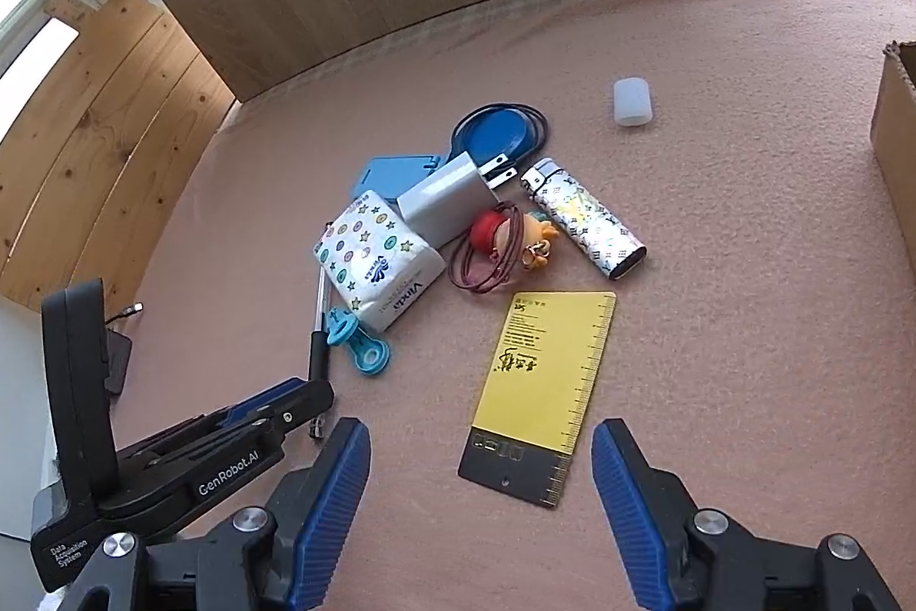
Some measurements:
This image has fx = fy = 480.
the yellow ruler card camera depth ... 20 cm
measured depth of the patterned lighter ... 22 cm
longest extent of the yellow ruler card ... 10 cm
